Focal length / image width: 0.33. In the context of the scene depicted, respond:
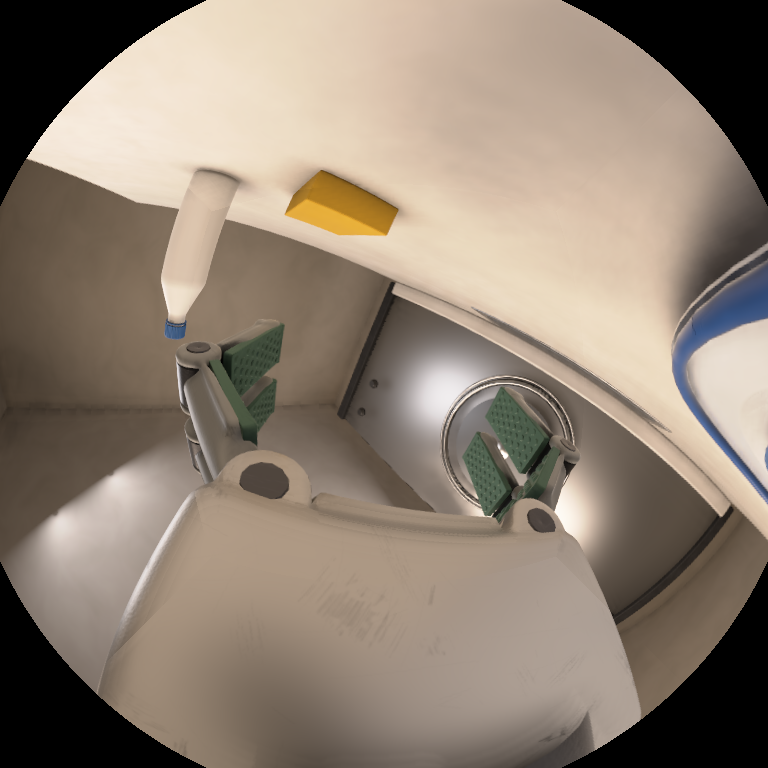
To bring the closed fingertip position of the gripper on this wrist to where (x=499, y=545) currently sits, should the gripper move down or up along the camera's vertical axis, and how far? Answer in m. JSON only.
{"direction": "down", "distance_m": 0.020}

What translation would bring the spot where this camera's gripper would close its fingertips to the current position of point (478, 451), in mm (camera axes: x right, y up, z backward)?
(51, -29, -1)

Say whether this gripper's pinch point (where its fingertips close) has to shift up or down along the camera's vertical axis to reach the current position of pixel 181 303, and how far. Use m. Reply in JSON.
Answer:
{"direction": "up", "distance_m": 0.109}

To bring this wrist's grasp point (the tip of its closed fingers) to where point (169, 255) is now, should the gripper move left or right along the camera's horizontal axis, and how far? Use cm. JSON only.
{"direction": "left", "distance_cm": 25.3}

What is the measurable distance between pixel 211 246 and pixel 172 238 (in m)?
0.054

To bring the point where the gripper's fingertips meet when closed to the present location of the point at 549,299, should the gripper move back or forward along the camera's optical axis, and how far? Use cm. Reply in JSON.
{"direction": "forward", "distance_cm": 10.9}

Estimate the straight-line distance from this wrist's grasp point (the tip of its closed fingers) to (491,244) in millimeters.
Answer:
164

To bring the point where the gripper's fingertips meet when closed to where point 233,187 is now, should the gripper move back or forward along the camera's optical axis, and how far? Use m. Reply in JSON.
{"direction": "forward", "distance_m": 0.073}

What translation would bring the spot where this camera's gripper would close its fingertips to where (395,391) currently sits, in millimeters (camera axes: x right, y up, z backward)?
(82, -46, -1691)

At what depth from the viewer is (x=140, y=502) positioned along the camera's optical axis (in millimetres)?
1008

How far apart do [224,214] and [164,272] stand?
101 millimetres

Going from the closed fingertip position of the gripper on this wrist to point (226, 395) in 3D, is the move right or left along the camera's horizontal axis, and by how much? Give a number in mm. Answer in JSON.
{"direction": "left", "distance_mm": 38}

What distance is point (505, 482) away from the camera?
10.1 centimetres

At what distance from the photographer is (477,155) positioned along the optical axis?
0.242ft

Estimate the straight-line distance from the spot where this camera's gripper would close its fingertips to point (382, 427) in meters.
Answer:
1.800

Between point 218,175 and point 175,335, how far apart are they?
0.686ft

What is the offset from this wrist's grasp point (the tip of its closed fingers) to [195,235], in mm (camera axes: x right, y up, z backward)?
(-215, 177, -71)

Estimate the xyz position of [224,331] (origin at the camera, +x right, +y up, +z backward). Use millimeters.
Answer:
(-1437, 473, -1955)

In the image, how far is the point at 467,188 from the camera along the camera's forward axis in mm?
109

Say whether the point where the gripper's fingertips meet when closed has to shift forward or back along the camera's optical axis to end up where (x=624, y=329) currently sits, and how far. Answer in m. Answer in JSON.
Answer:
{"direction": "forward", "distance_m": 0.028}
